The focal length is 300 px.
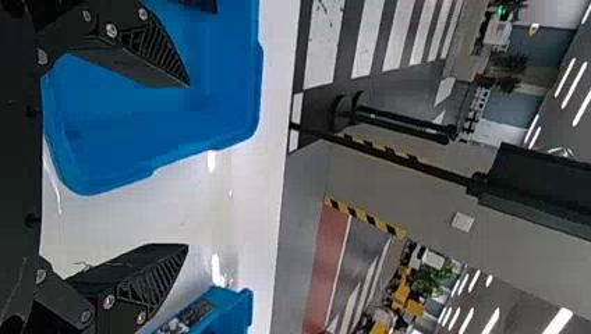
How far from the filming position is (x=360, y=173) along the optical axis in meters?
2.642

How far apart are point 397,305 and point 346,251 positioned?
673.7cm

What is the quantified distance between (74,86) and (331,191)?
2664 mm

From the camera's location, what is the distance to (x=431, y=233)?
2.427 m

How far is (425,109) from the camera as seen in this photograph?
5741 mm

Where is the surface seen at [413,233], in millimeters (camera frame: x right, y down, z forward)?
(985, 566, 2524)

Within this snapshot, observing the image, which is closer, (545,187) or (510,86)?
(545,187)

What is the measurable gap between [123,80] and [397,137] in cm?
264.3

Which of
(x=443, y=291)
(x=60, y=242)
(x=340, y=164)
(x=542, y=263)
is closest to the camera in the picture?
(x=60, y=242)

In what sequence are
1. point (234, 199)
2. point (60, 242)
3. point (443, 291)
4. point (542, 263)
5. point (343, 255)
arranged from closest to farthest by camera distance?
point (60, 242) → point (234, 199) → point (542, 263) → point (343, 255) → point (443, 291)

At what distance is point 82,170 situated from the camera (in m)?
0.267

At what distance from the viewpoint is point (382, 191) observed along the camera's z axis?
257.3cm

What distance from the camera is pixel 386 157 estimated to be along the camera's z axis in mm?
1656

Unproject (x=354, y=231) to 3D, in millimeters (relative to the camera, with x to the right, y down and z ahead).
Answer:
(857, 962, 4395)

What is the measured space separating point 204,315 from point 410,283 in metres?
11.155

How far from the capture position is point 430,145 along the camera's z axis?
262.0 centimetres

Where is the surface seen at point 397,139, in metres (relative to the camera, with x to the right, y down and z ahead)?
(0.900, -0.231, 2.659)

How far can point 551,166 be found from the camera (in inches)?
52.06

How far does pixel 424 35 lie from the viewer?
13.058 feet

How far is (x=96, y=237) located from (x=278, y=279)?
2.573 meters

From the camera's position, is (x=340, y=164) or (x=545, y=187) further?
(x=340, y=164)

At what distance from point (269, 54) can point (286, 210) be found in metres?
2.002
